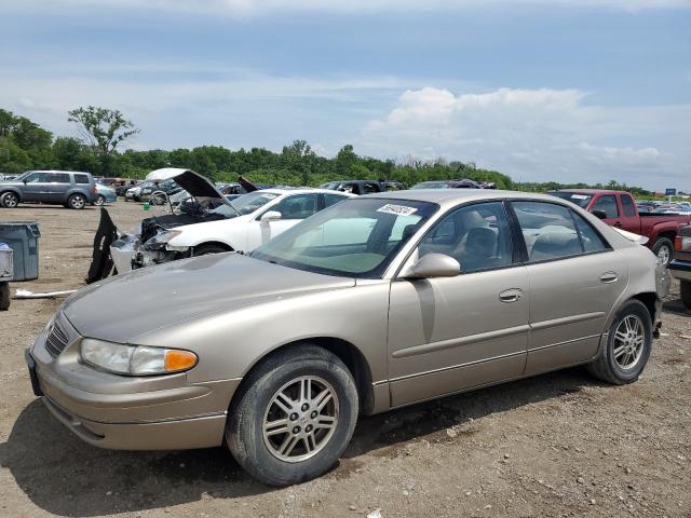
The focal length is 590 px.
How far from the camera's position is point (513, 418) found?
13.7ft

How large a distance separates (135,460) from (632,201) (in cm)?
1131

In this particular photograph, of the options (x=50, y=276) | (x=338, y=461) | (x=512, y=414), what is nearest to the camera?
(x=338, y=461)

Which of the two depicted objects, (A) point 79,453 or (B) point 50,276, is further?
(B) point 50,276

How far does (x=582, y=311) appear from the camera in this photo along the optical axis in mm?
4332

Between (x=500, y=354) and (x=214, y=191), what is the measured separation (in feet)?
18.3

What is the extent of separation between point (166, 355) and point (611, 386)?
3673 millimetres

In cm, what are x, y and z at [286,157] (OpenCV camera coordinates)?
(-784, -1359, 7856)

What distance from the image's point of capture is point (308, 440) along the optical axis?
3.19 meters

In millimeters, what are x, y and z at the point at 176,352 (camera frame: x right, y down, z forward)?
(-807, 446, 2818)

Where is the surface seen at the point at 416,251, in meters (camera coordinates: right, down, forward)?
(0.44, -0.04, 3.67)

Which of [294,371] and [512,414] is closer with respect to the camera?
[294,371]

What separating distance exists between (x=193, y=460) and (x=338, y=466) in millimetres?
833

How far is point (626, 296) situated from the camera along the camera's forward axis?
182 inches

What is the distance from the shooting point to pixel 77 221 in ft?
68.4

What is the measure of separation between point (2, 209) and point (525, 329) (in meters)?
26.3

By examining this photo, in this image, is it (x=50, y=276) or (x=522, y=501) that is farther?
(x=50, y=276)

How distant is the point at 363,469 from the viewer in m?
3.38

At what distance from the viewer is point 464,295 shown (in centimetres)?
370

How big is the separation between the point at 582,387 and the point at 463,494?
2087mm

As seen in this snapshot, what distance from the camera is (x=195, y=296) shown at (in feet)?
10.7

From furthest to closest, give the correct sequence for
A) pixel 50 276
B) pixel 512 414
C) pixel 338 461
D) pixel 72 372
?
pixel 50 276, pixel 512 414, pixel 338 461, pixel 72 372

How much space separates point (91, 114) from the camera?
78.4m
